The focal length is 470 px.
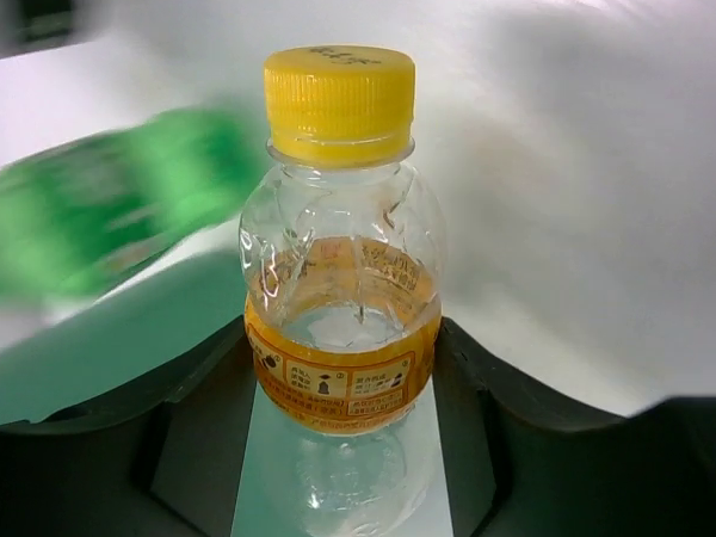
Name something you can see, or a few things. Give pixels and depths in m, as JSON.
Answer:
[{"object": "yellow-capped bottle", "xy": [341, 307], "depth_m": 0.110}]

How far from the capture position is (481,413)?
83mm

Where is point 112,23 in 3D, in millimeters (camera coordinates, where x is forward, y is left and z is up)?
(291, 152, 152)

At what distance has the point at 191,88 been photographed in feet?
0.90

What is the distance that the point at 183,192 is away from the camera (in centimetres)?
20.8

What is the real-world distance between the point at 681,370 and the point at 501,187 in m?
0.10

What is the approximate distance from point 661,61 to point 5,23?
0.26 m

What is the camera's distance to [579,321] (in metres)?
0.20

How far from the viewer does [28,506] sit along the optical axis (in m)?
0.05

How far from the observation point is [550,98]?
0.17 meters

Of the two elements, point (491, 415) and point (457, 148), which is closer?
point (491, 415)

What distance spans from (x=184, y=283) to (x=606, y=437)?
0.25 metres

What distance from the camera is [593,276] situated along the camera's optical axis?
18.7 centimetres

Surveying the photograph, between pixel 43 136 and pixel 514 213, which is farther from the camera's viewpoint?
pixel 43 136

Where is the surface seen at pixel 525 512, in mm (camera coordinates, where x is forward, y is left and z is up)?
(62, -23, -33)

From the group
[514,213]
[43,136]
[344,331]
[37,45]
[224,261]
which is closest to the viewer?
[344,331]

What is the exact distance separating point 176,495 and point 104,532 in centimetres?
1.9

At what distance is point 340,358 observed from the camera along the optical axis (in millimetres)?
110
